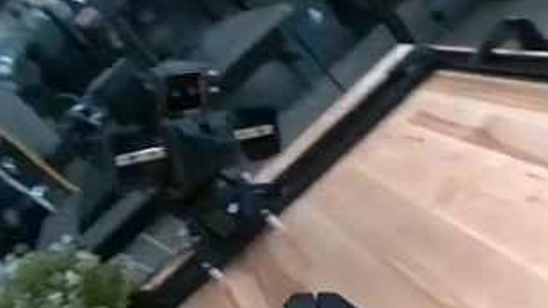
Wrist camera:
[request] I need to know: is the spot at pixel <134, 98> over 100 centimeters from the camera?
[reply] No
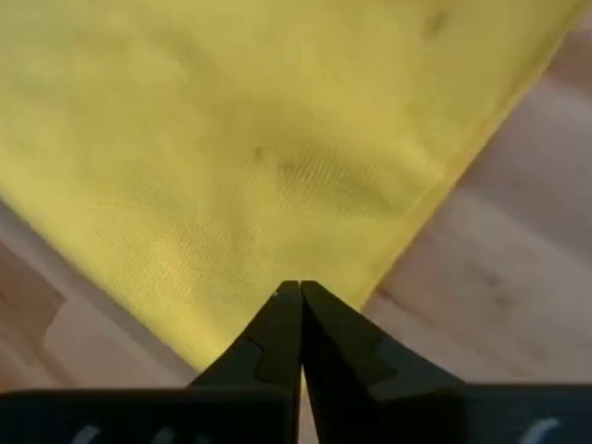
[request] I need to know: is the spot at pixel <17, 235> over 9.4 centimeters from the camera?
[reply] Yes
